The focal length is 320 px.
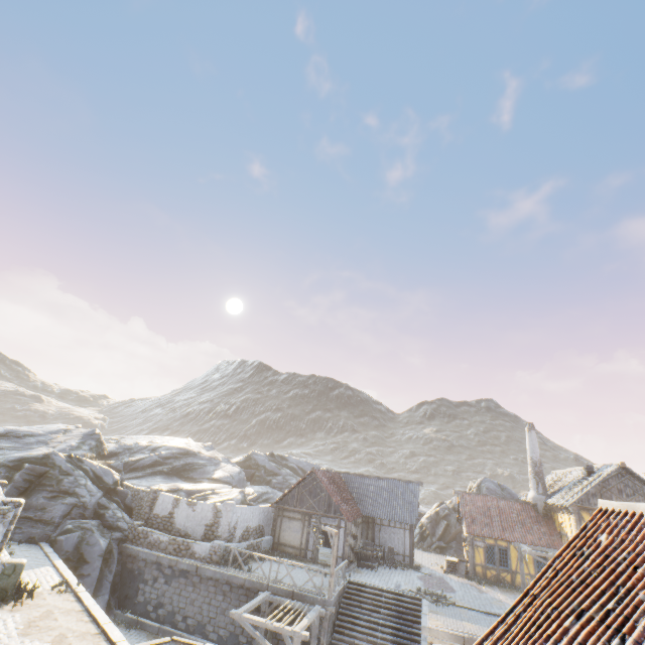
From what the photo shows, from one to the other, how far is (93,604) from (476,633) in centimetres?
1655

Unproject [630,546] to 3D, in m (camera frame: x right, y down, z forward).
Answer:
(5.29, 3.85, 5.54)

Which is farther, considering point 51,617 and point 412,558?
point 412,558

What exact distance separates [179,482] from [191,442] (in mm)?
9417

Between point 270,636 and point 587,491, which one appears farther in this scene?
point 587,491

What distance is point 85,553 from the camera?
1872 centimetres

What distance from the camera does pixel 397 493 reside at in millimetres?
28125

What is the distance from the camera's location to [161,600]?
60.4 feet

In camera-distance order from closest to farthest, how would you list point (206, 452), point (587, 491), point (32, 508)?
point (32, 508) → point (587, 491) → point (206, 452)

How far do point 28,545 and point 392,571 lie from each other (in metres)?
22.6

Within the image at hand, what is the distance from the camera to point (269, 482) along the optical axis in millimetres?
40094

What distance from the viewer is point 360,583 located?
1958 cm

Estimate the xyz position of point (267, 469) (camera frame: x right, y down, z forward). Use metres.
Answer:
(-7.15, 19.10, 42.00)

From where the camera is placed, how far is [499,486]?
115 feet

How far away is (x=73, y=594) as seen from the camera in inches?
519

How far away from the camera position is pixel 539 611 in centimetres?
582

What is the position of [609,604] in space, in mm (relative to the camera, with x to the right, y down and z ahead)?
(4390, 4313, 4938)

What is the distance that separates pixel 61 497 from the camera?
20.2m

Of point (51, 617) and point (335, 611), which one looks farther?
point (335, 611)

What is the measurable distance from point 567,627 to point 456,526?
33071mm

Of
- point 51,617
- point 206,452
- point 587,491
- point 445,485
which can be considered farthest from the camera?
point 445,485

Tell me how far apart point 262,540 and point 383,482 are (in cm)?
1180

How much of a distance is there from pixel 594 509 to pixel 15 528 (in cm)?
3609
